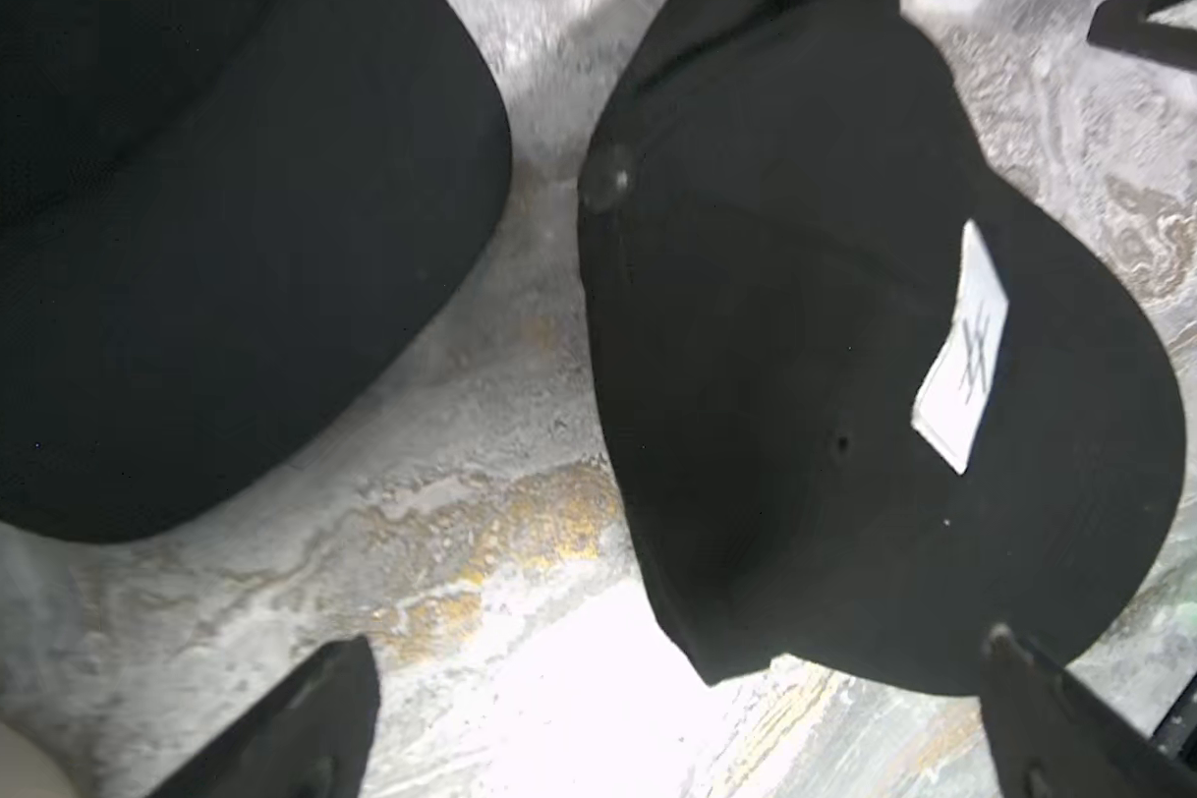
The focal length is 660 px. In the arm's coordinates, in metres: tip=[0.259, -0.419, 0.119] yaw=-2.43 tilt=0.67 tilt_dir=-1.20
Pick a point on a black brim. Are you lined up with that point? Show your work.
Black brim: pixel (97, 366)
Where the gripper would land if lowered vertically: (593, 545)
Gap right in the image ≈ -0.124 m
Gap up in the image ≈ 0.048 m
Image right, in the arm's axes = (cos(yaw), sin(yaw)) = (cos(-2.43), sin(-2.43)) = (-0.757, -0.653)
Image up, in the arm's axes = (-sin(yaw), cos(yaw)) = (0.653, -0.757)
Move = gap right × image right + gap up × image up = -0.124 × (-0.757, -0.653) + 0.048 × (0.653, -0.757) = (0.125, 0.045) m
Target = tip + move = (0.259, -0.419) + (0.125, 0.045) = (0.384, -0.374) m
Length of the move = √(0.125² + 0.045²) = 0.133 m
Lined up (within 0.02 m)? 0.133 ≥ 0.02, so no
